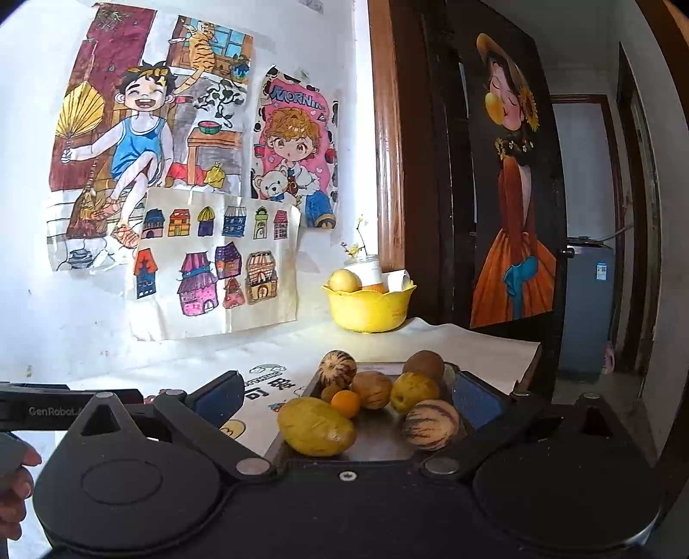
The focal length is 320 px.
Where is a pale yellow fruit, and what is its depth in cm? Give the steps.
Location: (343, 280)
Opposite edges: (329, 279), (360, 281)
Size in pixels = √((360 - 329)² + (281 - 279)²) = 31 px
Physical size ≈ 6.4 cm
Distance = focal length · physical size / size in pixels = 320 · 6.4 / 31 = 66.1 cm
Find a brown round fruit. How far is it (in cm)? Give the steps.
Location: (371, 385)
Opposite edges: (366, 408), (374, 370)
Size in pixels = √((374 - 366)² + (408 - 370)²) = 39 px
Physical size ≈ 4.4 cm
Distance = focal length · physical size / size in pixels = 320 · 4.4 / 39 = 36.1 cm
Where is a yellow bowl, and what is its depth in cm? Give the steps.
Location: (360, 311)
Opposite edges: (331, 309), (407, 307)
Size in pixels = √((407 - 331)² + (309 - 307)²) = 76 px
Physical size ≈ 16.3 cm
Distance = focal length · physical size / size in pixels = 320 · 16.3 / 76 = 68.6 cm
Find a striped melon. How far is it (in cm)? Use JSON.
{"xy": [431, 422], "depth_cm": 25.4}
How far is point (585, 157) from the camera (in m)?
1.685
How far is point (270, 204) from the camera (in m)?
0.627
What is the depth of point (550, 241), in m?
1.180
